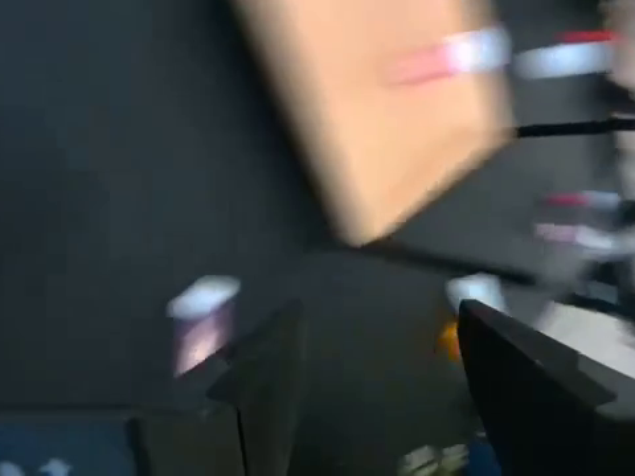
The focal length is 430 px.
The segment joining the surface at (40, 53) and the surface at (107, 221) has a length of 9.0 centimetres.
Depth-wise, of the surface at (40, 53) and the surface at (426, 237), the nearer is the surface at (40, 53).
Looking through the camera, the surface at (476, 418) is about 52.6 centimetres away.
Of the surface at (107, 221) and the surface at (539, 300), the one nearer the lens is the surface at (107, 221).
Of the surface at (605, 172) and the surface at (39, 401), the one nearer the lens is the surface at (39, 401).
